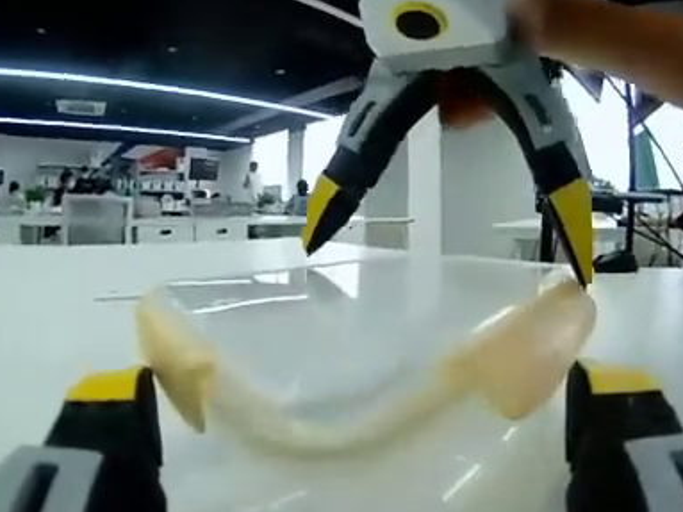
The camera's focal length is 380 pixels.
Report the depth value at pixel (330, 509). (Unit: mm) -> Roughly 125 mm from the viewpoint.
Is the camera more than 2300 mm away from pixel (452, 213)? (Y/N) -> Y
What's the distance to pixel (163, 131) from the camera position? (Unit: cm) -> Somewhere near 545.2 cm.
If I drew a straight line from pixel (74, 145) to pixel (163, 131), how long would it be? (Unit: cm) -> 172.1 cm
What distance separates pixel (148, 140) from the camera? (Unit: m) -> That's 5.439 m.
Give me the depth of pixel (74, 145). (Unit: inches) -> Its depth is about 198.1 in.
